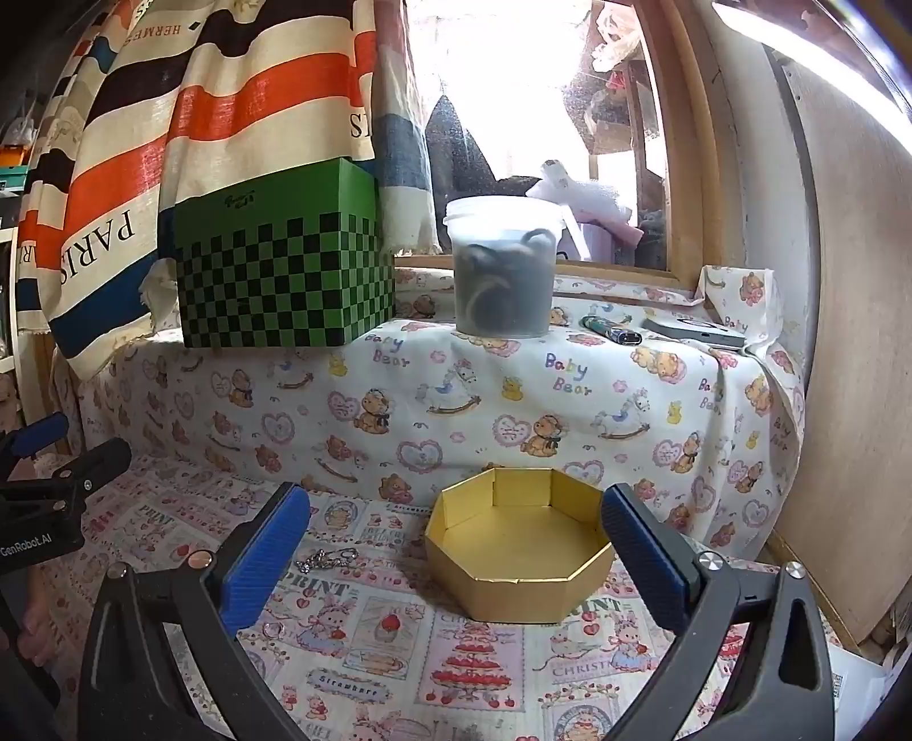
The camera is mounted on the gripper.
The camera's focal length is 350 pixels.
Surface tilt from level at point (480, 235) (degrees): 84
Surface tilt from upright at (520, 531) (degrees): 86
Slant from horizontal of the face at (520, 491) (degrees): 89
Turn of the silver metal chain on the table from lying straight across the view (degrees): 21
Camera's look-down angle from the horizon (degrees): 15
